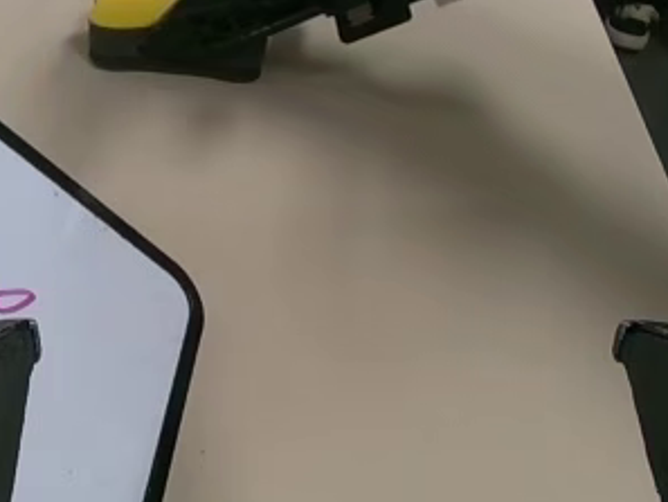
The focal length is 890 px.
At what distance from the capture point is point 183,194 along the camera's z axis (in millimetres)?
312

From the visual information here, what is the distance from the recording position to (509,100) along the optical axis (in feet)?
1.323

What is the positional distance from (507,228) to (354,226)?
60 millimetres

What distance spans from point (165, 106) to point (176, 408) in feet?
0.549

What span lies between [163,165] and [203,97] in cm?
4.8

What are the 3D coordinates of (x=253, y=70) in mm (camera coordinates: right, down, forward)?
(-34, -74, 365)

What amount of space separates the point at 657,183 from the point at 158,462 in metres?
0.266

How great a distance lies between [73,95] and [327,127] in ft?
0.333

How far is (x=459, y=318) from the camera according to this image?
0.970ft

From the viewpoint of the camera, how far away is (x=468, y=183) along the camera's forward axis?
1.153ft

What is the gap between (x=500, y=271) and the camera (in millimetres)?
318

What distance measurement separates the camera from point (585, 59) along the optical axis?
1.465ft

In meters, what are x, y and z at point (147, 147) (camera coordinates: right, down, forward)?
(-0.070, -0.038, 0.328)

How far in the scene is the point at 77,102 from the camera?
0.340m

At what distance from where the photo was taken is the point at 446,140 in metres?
0.370

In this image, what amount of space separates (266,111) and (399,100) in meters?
0.061

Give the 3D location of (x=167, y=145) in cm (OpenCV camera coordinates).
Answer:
(-6.3, -4.0, 33.1)

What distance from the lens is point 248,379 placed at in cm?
25.1
